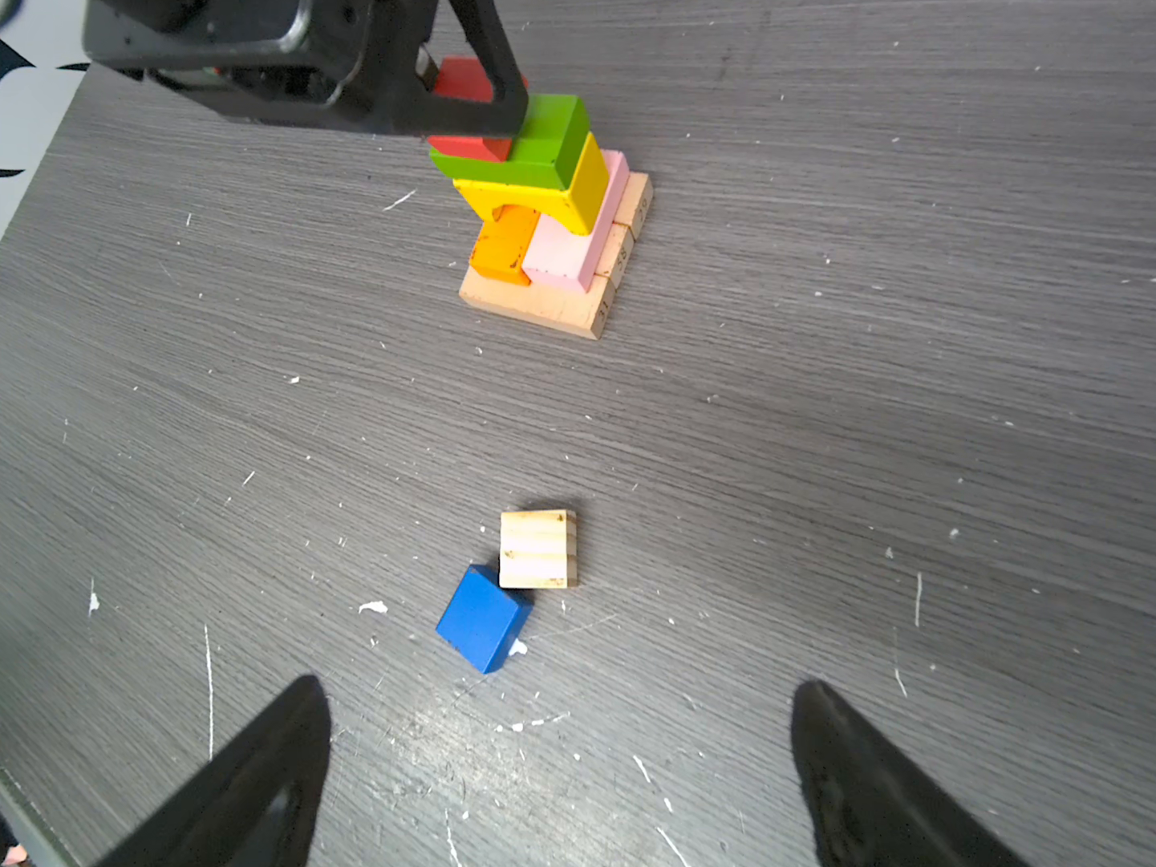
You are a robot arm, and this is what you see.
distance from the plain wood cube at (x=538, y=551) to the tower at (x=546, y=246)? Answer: 0.124m.
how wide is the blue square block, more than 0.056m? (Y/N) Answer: N.
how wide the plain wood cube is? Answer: 0.033m.
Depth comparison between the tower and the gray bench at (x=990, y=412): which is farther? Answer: The tower.
